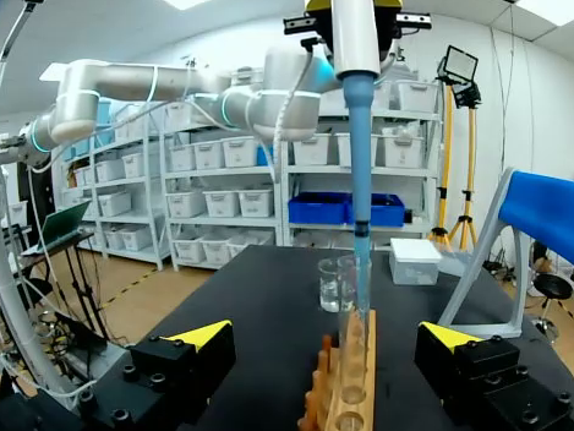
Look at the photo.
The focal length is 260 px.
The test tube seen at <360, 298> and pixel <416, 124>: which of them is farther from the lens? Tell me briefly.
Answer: I'd go with pixel <416, 124>.
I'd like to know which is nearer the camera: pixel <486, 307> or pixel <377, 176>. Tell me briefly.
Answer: Looks like pixel <486, 307>.
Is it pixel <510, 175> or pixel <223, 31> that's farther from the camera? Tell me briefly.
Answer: Pixel <223, 31> lies farther out.
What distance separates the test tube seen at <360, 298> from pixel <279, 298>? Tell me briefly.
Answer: Close to 37.5cm.
